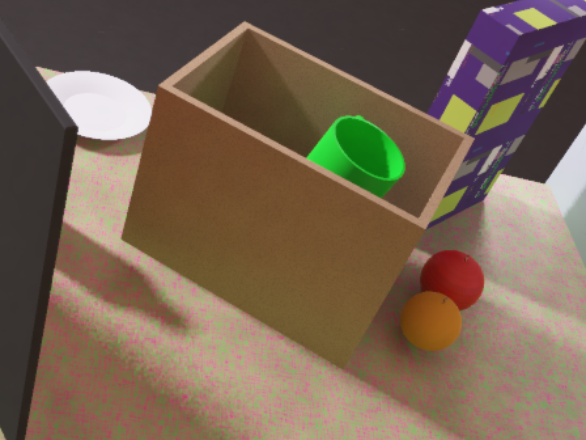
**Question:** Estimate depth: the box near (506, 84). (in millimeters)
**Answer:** 996 mm.

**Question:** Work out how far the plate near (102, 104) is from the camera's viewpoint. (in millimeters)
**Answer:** 1133 mm.

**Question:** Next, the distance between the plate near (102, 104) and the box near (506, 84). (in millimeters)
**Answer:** 537 mm.

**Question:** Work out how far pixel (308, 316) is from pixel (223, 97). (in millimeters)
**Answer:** 300 mm.

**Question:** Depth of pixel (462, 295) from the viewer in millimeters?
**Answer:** 1001 mm.

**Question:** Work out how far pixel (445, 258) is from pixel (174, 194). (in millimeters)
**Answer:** 348 mm.

